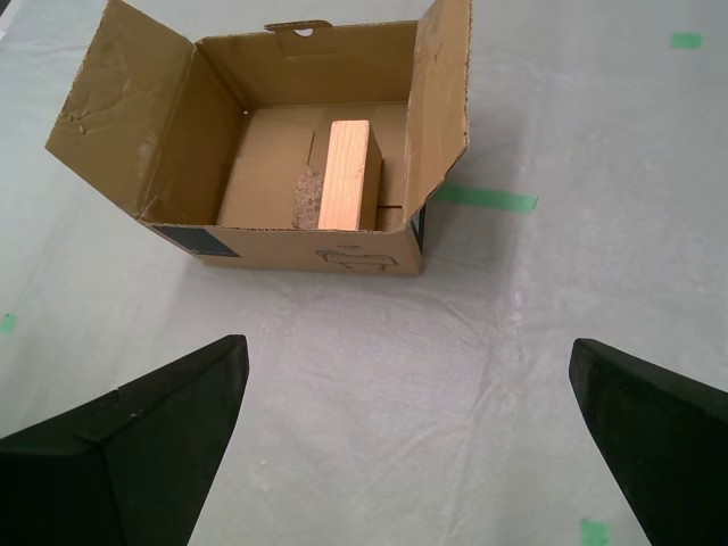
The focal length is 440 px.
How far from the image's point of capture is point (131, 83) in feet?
1.190

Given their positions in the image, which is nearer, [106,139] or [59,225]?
[106,139]

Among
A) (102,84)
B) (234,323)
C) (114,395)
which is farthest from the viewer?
(234,323)

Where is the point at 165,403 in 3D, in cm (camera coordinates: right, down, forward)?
(-3.4, 2.1, 7.1)

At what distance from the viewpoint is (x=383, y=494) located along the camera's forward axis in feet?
1.125

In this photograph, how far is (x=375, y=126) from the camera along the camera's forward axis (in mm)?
458

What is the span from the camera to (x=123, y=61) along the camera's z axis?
358 millimetres

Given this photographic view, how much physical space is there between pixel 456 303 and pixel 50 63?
0.675m

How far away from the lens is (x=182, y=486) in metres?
0.078

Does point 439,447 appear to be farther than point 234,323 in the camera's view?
No

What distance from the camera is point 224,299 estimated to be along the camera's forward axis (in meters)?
0.432

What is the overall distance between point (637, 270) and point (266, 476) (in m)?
0.350

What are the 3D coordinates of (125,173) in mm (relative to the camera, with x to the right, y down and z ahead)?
(-201, -84, 356)

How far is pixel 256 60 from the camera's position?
0.431m

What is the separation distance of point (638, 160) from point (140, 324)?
497 mm

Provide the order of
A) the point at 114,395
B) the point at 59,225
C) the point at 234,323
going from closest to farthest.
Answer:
the point at 114,395, the point at 234,323, the point at 59,225

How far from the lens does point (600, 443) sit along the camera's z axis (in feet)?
0.313

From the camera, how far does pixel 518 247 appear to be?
0.388 metres

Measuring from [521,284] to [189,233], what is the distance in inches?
11.09

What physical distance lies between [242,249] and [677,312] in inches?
14.10

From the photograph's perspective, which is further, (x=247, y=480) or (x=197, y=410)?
(x=247, y=480)

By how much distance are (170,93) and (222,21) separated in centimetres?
25.6

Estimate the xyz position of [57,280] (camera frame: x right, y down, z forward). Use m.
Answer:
(-0.351, 0.004, 0.487)
